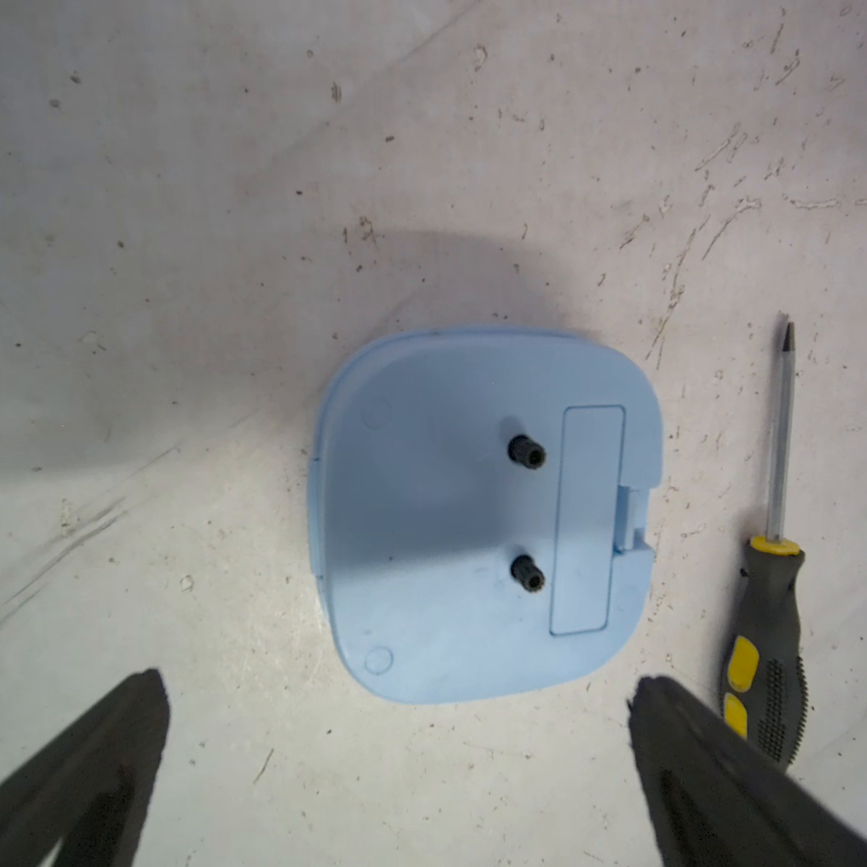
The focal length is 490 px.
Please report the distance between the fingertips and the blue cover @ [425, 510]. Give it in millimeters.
38 mm
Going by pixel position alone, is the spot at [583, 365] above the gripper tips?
yes
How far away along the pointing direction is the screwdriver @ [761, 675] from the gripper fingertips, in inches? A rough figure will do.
2 in
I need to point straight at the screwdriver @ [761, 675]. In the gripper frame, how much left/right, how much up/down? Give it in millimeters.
right by 129 mm, down by 66 mm
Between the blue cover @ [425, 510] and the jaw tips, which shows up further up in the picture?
the blue cover @ [425, 510]
